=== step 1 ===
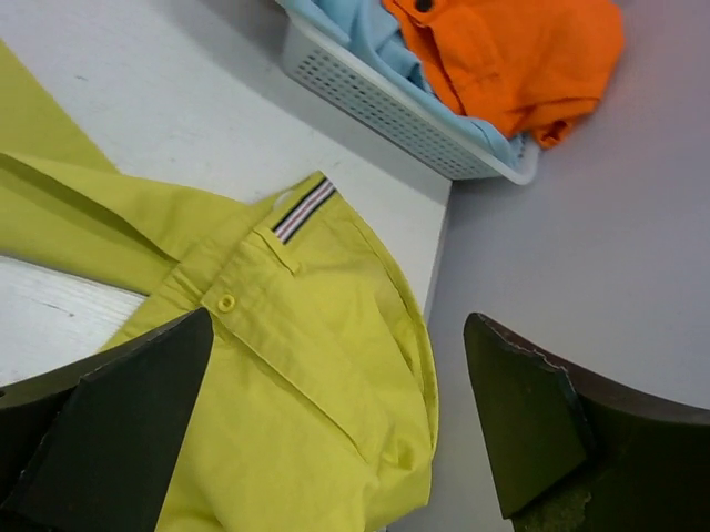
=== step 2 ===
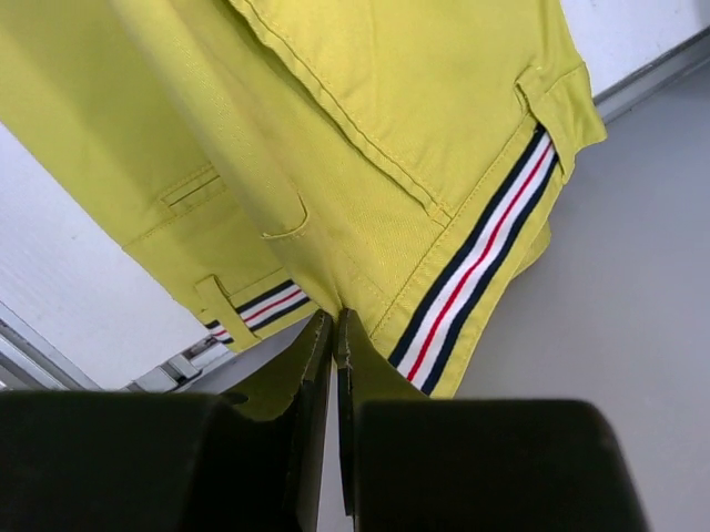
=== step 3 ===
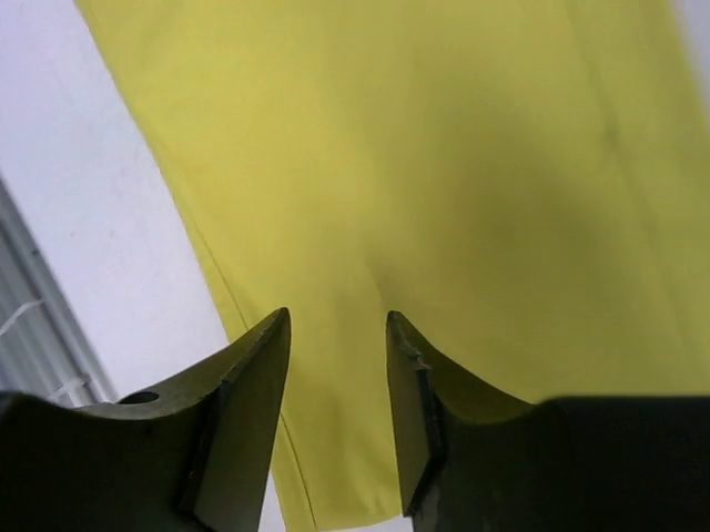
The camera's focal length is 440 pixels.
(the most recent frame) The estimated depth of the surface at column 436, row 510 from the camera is 76 millimetres.
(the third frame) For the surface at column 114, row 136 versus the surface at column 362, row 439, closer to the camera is the surface at column 362, row 439.
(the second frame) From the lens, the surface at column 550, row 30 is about 237 millimetres away.
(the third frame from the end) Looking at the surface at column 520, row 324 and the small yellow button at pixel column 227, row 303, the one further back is the surface at column 520, row 324.
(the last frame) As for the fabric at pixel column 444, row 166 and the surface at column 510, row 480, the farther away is the fabric at pixel column 444, row 166.
